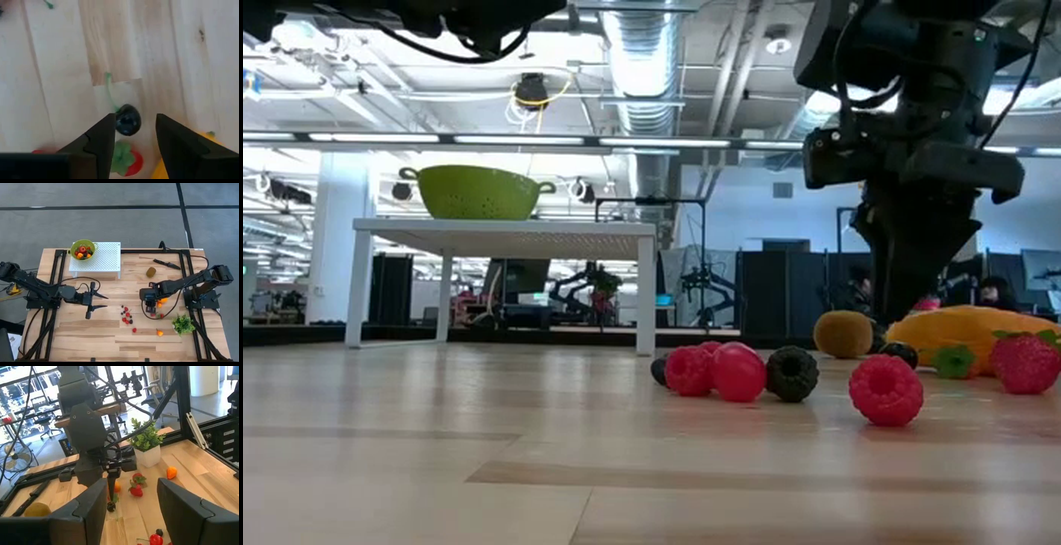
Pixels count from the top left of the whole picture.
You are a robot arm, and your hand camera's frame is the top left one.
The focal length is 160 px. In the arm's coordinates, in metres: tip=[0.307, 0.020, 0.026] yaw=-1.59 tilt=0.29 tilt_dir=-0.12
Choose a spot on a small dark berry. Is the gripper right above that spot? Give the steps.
Small dark berry: at (128, 120)
Going straight down, the gripper lands at: (133, 112)
Gap right in the image ≈ -0.004 m
Gap up in the image ≈ -0.006 m
Image right, in the arm's axes = (cos(yaw), sin(yaw)) = (cos(-1.59), sin(-1.59)) = (-0.019, -1.000)
Image up, in the arm's axes = (-sin(yaw), cos(yaw)) = (1.000, -0.019)
Move = gap right × image right + gap up × image up = -0.004 × (-0.019, -1.000) + (-0.006) × (1.000, -0.019) = (-0.006, 0.004) m
Target = tip + move = (0.307, 0.020) + (-0.006, 0.004) = (0.301, 0.024) m
Length of the move = √((-0.006)² + 0.004²) = 0.007 m
Lined up (within 0.02 m)? 0.007 < 0.02, so yes
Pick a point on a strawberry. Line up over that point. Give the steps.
Strawberry: at (128, 158)
Going straight down, the gripper lands at: (133, 112)
Gap right in the image ≈ -0.003 m
Gap up in the image ≈ -0.039 m
Image right, in the arm's axes = (cos(yaw), sin(yaw)) = (cos(-1.59), sin(-1.59)) = (-0.019, -1.000)
Image up, in the arm's axes = (-sin(yaw), cos(yaw)) = (1.000, -0.019)
Move = gap right × image right + gap up × image up = -0.003 × (-0.019, -1.000) + (-0.039) × (1.000, -0.019) = (-0.039, 0.004) m
Target = tip + move = (0.307, 0.020) + (-0.039, 0.004) = (0.268, 0.024) m
Length of the move = √((-0.039)² + 0.004²) = 0.039 m
Lined up before moving (within 0.02 m)? 0.039 ≥ 0.02, so no
